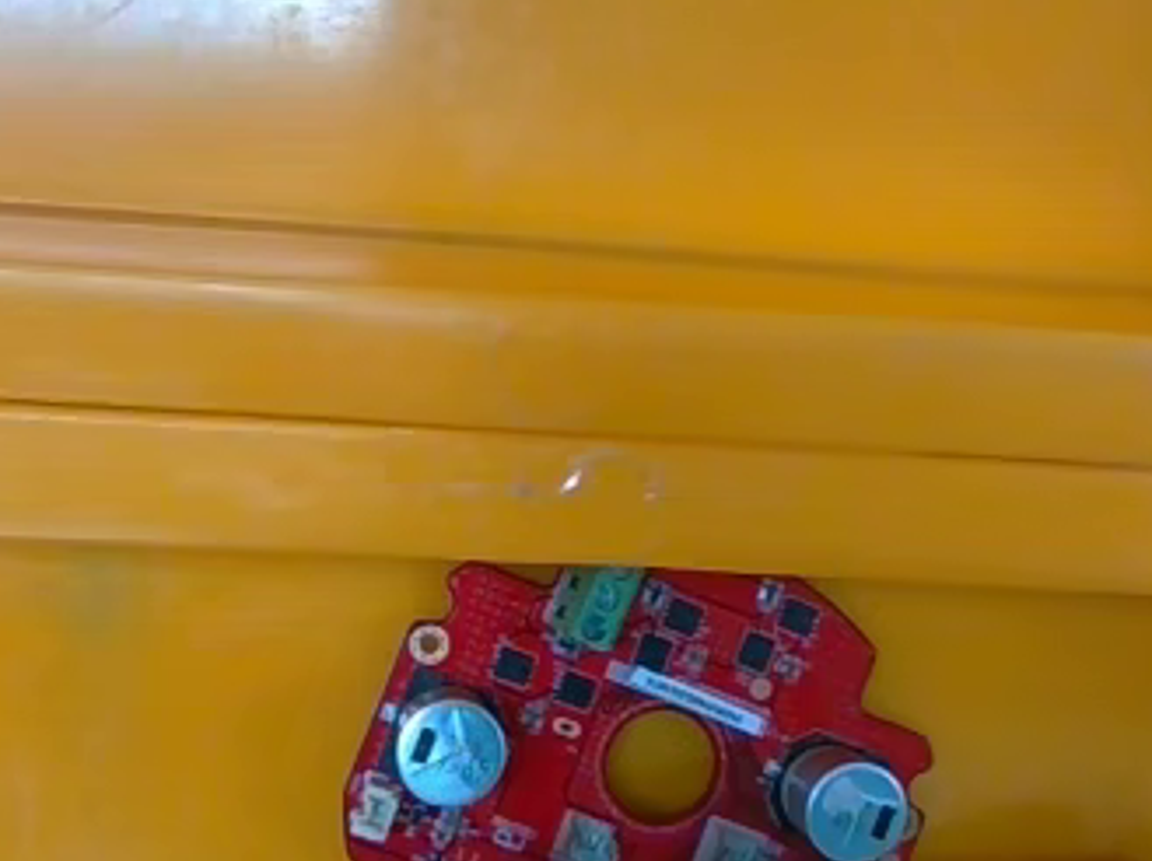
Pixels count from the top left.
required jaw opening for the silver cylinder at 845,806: 20 mm
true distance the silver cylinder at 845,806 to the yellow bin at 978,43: 119 mm
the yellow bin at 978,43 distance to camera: 212 mm
